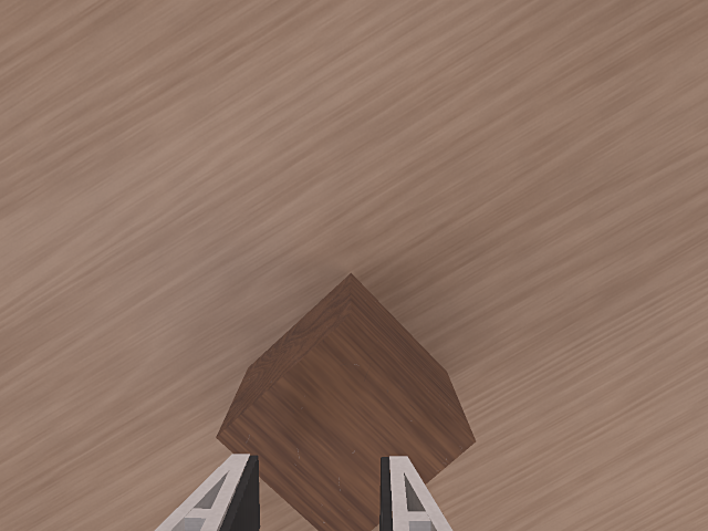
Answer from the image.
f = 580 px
Is the distance from the camera to the surface at 624,472 greater than the distance to the block located at 344,410?
Options: Yes | No

Yes

How far is the surface at 314,251 from me, looking through this camera?
Options: 11.2 centimeters | 18.2 centimeters | 6.9 centimeters

18.2 centimeters

Is the surface at 483,194 out past 30 centimeters from the camera?
Options: Yes | No

No

